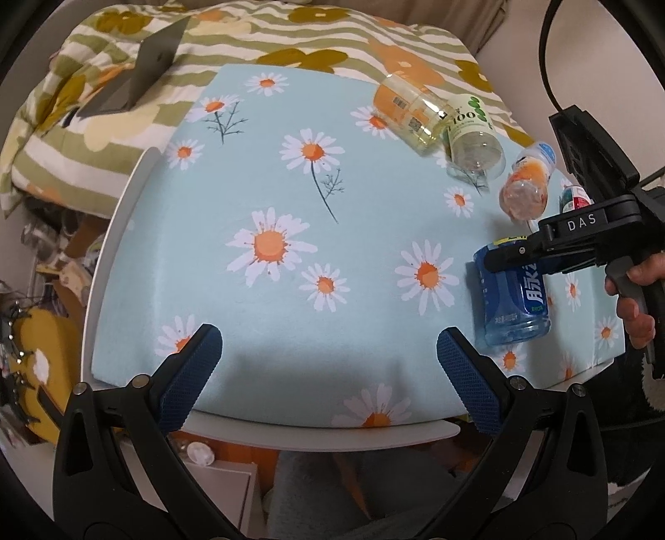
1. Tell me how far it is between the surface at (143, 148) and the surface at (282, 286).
52.9 cm
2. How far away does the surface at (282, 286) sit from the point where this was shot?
18.3 cm
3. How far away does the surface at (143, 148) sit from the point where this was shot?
42.7 cm
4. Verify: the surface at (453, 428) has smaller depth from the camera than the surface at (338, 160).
Yes
